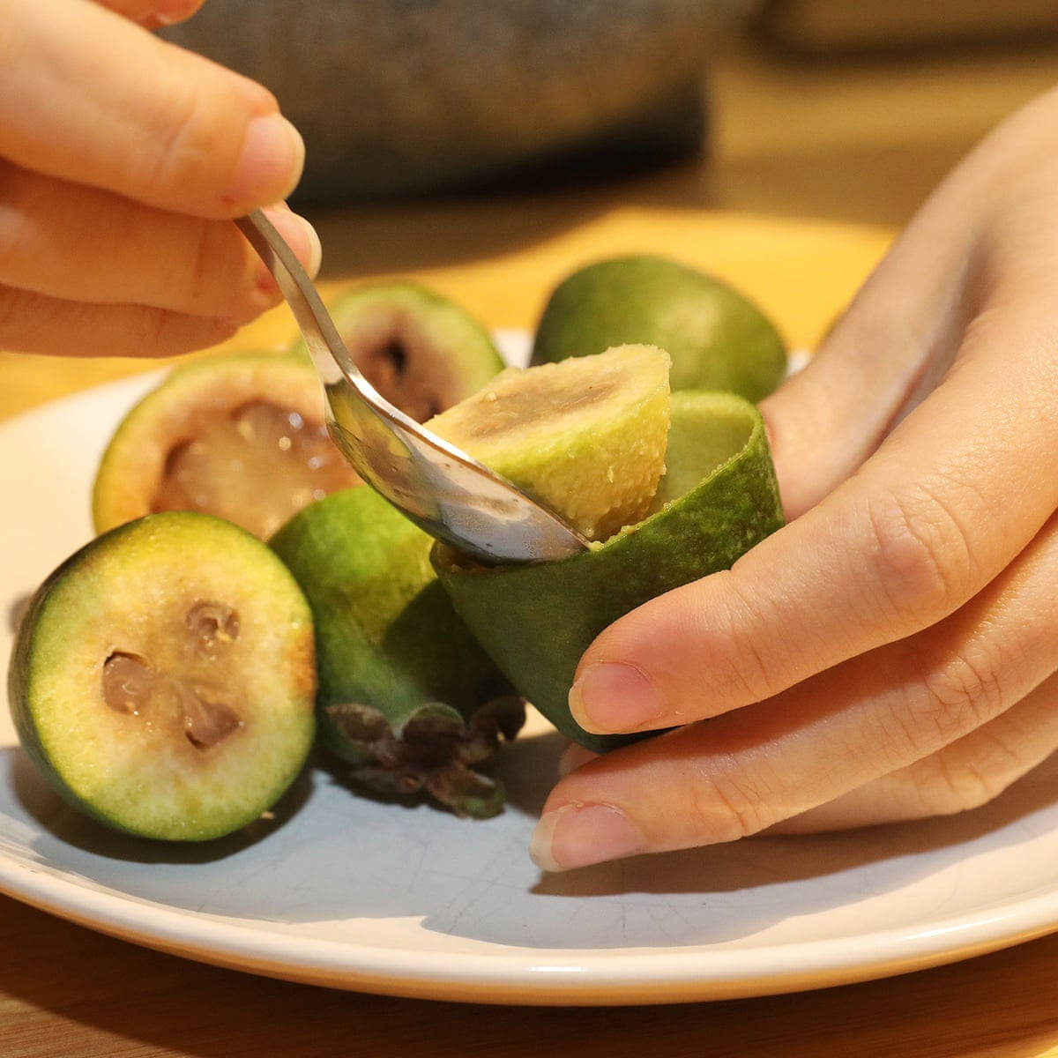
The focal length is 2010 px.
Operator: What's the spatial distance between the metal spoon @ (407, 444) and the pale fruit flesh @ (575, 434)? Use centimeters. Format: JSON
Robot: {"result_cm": 2.2}
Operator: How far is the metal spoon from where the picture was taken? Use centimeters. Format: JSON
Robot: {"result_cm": 26.6}
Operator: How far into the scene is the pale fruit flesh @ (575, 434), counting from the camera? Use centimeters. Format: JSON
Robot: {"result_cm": 26.8}
